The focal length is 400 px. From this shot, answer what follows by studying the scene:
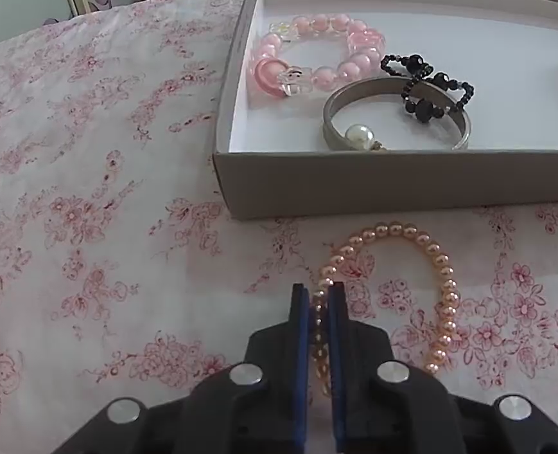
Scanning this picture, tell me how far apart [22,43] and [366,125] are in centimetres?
35.9

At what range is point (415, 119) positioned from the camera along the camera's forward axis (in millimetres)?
176

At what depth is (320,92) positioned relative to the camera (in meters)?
0.184

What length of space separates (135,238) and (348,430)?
0.381 ft

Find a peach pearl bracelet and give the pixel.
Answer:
(445, 290)

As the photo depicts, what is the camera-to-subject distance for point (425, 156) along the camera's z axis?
0.120 m

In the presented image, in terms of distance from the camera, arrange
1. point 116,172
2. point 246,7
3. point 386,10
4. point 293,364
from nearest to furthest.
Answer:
point 293,364 < point 116,172 < point 246,7 < point 386,10

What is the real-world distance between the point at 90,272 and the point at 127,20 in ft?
0.808

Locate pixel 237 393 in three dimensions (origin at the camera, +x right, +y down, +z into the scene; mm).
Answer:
(-9, 34, 75)

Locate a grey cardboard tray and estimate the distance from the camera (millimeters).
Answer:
(480, 175), 126 millimeters

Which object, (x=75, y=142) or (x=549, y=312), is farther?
(x=75, y=142)

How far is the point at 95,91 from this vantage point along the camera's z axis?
222 mm

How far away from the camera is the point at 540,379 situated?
10.4 centimetres

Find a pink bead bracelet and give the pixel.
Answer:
[319,53]

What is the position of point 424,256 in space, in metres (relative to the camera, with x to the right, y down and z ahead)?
(0.053, 0.011, 0.137)

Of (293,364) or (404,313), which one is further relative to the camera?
(404,313)

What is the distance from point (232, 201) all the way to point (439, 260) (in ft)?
0.259

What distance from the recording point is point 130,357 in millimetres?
124

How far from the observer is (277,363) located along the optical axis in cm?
8.7

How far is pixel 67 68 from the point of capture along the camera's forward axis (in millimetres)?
250

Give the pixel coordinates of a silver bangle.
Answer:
(397, 118)
